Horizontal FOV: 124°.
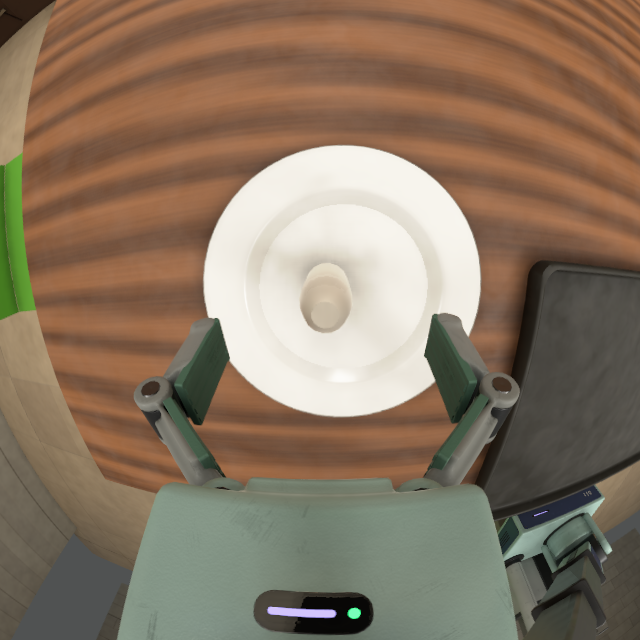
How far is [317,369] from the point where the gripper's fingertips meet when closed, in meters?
0.162

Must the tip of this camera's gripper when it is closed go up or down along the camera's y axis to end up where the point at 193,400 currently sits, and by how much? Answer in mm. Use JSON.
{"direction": "down", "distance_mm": 23}

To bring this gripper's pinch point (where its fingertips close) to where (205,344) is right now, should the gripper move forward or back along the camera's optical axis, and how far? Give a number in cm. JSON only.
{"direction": "back", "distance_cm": 2.0}

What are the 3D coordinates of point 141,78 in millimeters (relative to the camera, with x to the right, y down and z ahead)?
(-194, -262, 203)

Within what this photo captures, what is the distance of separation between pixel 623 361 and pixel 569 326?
177 mm

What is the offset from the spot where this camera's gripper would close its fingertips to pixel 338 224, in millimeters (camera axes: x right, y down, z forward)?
(14, -91, 114)

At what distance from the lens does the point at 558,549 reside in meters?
0.459

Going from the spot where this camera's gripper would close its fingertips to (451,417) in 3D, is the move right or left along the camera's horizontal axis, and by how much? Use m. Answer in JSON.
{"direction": "right", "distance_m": 0.048}

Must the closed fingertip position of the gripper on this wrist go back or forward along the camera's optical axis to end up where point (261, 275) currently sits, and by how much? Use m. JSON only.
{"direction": "forward", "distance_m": 0.131}

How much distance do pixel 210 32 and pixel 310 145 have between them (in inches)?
7.21

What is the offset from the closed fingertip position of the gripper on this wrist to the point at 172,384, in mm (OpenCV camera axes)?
(-58, 17, -36)

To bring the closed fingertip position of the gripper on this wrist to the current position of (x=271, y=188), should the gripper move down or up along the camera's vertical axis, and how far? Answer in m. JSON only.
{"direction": "up", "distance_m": 0.119}

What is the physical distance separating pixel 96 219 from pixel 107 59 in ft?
0.690

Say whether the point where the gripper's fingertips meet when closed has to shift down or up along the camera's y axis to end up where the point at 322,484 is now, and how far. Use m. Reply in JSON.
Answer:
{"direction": "down", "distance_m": 0.028}

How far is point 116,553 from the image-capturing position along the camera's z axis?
2085 mm

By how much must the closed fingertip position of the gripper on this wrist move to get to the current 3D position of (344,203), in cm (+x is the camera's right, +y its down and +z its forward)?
(1.9, -10.9, 10.7)

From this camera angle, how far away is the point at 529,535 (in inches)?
19.70

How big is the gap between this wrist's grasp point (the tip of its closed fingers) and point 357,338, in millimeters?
152

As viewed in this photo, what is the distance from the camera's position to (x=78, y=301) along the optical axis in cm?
28.7

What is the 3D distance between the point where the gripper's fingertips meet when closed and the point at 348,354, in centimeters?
15.8
